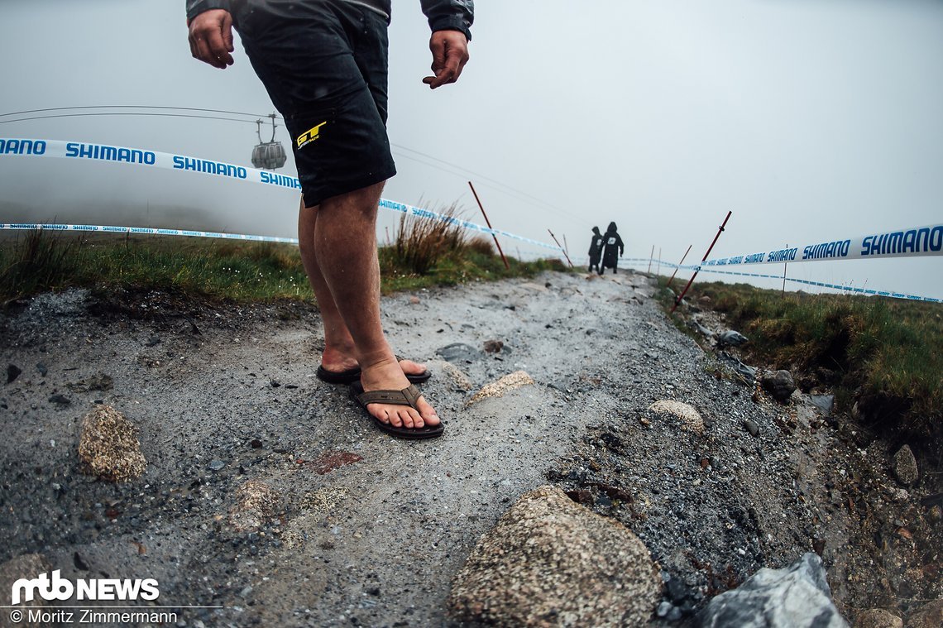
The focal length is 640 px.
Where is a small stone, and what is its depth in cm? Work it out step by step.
Pixel: (109, 446)
Edges: (93, 410), (126, 480)
Apparent span = √((126 − 93)² + (480 − 410)²) = 77 px
Real span ≈ 13.8 cm
Distance from the camera = focal length × real span ÷ apparent span = 640 × 13.8 ÷ 77 = 114.7 cm
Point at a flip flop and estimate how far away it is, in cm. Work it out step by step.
Pixel: (356, 376)
Edges: (315, 373), (431, 376)
Apparent span = √((431 − 315)² + (376 − 373)²) = 116 px
Real span ≈ 27.7 cm
Distance from the camera = focal length × real span ÷ apparent span = 640 × 27.7 ÷ 116 = 152.8 cm
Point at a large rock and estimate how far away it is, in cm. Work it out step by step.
Pixel: (557, 569)
Edges: (457, 575), (658, 568)
Apparent span = √((658 − 457)² + (575 − 568)²) = 201 px
Real span ≈ 29.9 cm
Distance from the camera = focal length × real span ÷ apparent span = 640 × 29.9 ÷ 201 = 95.2 cm
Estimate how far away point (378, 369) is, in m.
1.402
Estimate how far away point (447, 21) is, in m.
1.371
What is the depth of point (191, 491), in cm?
114.6
